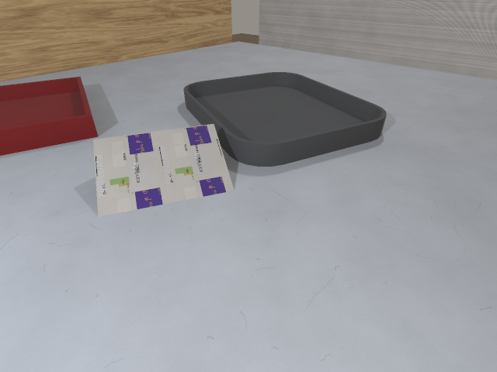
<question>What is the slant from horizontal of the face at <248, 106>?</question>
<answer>0°</answer>
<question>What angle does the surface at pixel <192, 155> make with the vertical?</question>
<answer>63°</answer>
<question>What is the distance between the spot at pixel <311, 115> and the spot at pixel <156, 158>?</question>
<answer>9 in</answer>
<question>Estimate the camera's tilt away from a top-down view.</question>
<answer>55°</answer>
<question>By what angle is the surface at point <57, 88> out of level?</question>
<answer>90°</answer>
